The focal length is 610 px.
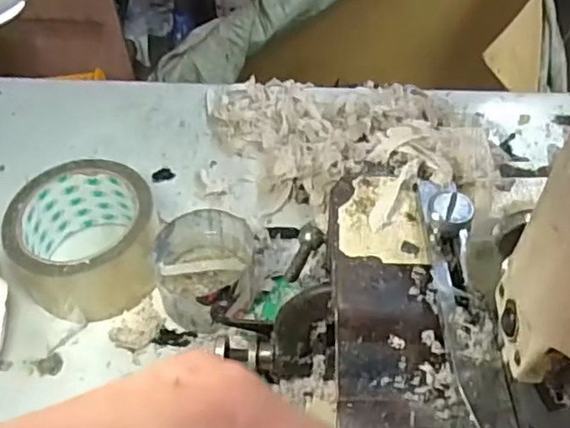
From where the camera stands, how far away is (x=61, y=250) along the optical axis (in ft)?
1.523

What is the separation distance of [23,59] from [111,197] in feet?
4.236

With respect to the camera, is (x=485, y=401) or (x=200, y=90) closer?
(x=485, y=401)

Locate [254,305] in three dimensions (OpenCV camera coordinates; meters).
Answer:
(-0.021, 0.063, 0.421)

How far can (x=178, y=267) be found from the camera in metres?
0.413

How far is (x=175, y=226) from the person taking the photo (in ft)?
1.365

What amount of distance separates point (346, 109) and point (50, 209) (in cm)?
24.8

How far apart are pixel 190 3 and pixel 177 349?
5.618 ft

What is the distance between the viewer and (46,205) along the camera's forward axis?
0.432 meters

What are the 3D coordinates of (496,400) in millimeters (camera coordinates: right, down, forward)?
(78, 69, 228)

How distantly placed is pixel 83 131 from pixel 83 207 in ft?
0.405

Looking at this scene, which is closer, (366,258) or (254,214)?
(366,258)

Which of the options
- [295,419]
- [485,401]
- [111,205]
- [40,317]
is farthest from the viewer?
[111,205]

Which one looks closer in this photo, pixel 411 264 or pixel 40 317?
pixel 411 264

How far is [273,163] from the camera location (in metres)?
0.487

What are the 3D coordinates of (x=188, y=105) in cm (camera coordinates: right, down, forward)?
(-9.0, -10.0, 56.1)

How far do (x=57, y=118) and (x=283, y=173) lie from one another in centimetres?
23.5

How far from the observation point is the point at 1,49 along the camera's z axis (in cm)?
152.7

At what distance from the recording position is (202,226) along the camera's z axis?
1.394 feet

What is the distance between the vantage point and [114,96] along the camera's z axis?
56.7cm

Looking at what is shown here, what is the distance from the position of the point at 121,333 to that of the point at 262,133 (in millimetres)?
214

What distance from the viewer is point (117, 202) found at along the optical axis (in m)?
0.451

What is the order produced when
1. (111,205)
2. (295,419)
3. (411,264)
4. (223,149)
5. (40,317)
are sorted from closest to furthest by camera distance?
(295,419) → (411,264) → (40,317) → (111,205) → (223,149)
